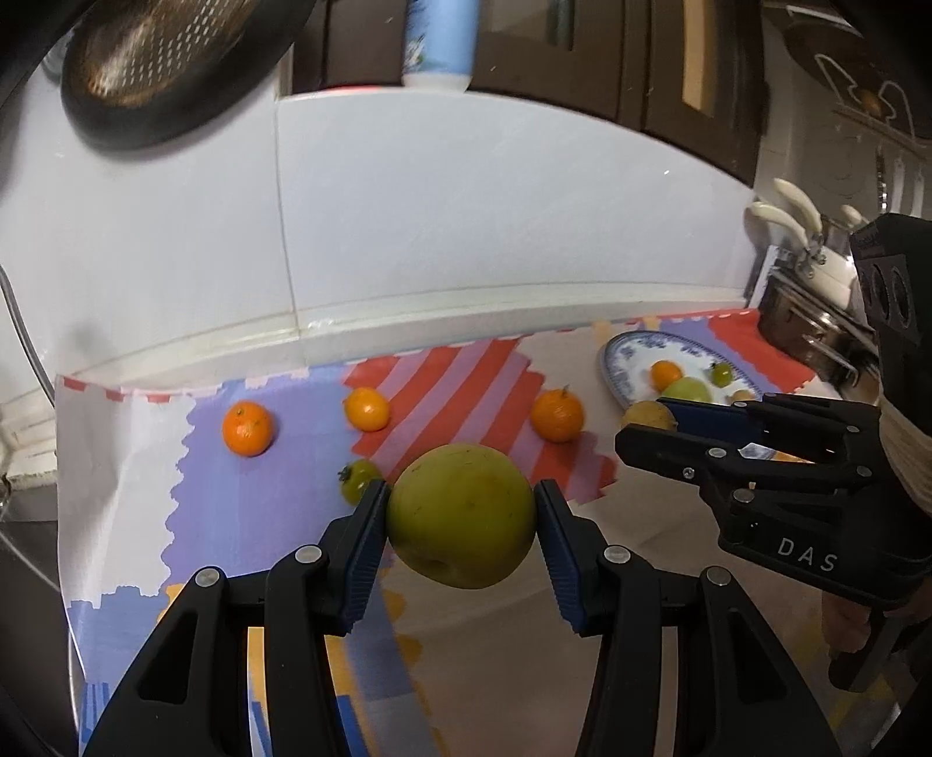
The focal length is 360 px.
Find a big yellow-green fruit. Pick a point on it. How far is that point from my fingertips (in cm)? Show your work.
Where the fingertips would meet: pixel (461, 489), depth ≈ 13.1 cm
Big yellow-green fruit: pixel (462, 515), depth ≈ 8.8 cm
Ahead = object depth - fingertip depth = 8.8 - 13.1 = -4.3 cm
Right of the fingertips ≈ 0.0 cm
Down from the fingertips ≈ -0.4 cm
Straight-line distance = √(ahead² + right² + down²) = √((-4.3)² + 0.0² + (-0.4)²) = 4.3 cm
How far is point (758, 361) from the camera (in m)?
0.40
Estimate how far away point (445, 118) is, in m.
0.22
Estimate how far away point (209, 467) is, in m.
0.22
